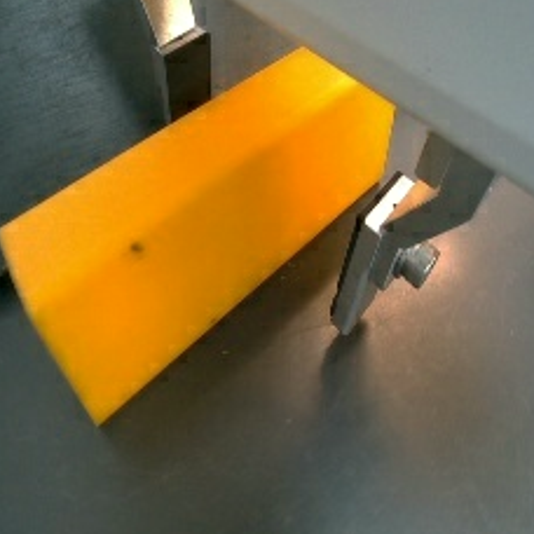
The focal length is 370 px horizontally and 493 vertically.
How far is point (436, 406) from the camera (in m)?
0.12
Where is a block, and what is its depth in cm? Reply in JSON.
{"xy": [127, 265], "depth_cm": 10.2}
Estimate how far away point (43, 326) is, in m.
0.09
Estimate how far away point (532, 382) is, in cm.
12.1
